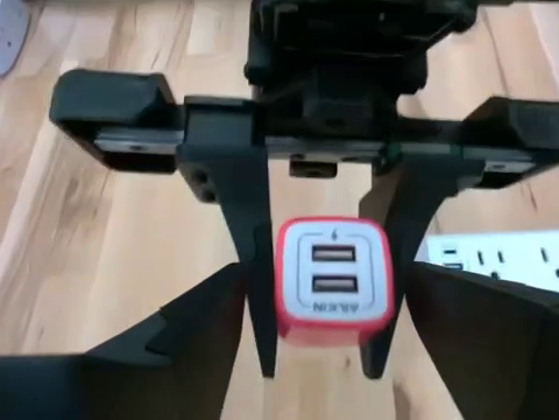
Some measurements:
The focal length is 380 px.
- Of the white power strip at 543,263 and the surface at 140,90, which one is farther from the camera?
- the white power strip at 543,263
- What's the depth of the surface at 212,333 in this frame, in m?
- 0.07 m
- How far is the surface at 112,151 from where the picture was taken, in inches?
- 6 in
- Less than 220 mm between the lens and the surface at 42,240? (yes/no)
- no
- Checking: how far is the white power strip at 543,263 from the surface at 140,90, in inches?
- 10 in
